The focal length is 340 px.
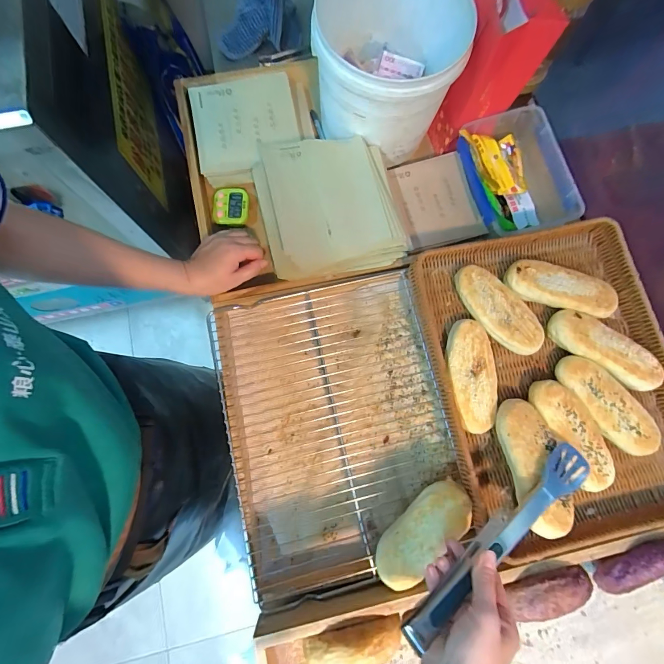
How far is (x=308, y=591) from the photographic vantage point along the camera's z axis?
43.6 cm

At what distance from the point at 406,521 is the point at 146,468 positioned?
1.012 ft

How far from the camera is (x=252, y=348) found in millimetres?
545

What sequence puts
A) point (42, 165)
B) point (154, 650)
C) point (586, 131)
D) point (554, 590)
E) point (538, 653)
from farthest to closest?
point (586, 131) > point (154, 650) > point (42, 165) > point (538, 653) > point (554, 590)

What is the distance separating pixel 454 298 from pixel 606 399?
0.762ft

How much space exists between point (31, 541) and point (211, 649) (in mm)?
1354

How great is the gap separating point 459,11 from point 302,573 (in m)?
0.825

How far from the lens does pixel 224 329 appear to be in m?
0.503

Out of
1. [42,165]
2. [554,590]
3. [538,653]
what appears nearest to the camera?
[554,590]

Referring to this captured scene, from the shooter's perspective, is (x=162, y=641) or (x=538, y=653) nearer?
(x=538, y=653)

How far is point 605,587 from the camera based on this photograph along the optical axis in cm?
43.9

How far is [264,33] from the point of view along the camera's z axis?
667 millimetres

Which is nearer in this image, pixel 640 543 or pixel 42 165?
pixel 640 543

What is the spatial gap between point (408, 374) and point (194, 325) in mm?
1036

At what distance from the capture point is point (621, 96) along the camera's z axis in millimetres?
1271

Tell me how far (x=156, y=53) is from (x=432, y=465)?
128.3cm

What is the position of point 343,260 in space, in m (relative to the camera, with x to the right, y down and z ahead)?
(0.017, -0.104, 0.502)

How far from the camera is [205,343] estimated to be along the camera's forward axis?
1.354 meters

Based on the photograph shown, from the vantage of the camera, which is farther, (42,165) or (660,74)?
(660,74)

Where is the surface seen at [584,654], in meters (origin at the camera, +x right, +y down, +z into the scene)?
(0.344, 0.440, 0.469)

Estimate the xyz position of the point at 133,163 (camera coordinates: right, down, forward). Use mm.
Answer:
(-477, -405, 828)

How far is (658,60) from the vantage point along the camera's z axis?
1161mm

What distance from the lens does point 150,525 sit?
37.7 centimetres
